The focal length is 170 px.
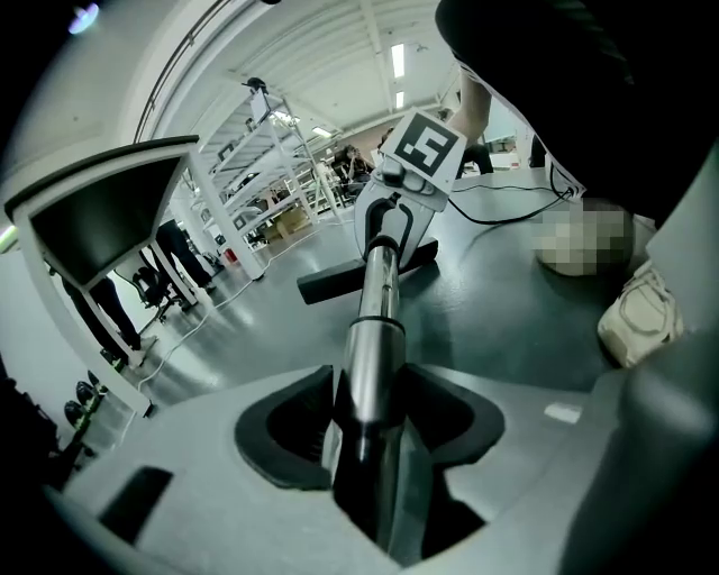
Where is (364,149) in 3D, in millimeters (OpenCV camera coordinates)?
(-8, -4958, 5337)

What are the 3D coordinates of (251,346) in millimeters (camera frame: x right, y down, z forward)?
(-256, 142, 330)

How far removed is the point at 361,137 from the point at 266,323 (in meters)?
7.246

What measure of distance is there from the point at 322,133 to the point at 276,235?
451.4 cm

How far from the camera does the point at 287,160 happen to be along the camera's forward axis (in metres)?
1.319

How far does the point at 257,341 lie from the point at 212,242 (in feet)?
9.270

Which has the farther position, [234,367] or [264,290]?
[264,290]

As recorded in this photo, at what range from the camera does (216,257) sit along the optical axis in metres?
2.071

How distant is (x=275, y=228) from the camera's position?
1.978 m

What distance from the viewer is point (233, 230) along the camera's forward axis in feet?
2.047

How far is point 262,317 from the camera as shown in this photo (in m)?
0.421

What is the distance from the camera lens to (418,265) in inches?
13.60

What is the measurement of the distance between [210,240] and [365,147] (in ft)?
19.507

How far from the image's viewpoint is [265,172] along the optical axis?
4.495 ft

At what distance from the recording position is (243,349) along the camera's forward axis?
0.329 m

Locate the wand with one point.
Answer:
[375,302]
